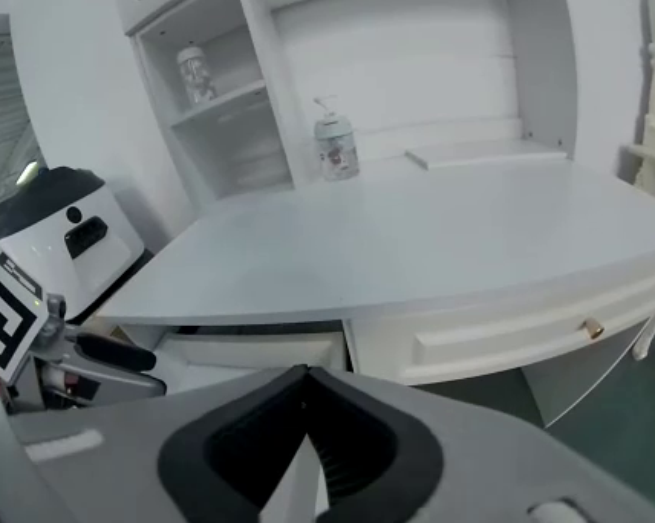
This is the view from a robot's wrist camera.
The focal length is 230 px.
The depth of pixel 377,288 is 207 millimetres.
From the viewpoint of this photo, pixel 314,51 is 495 millimetres away.
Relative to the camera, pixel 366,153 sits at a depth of 640 millimetres.
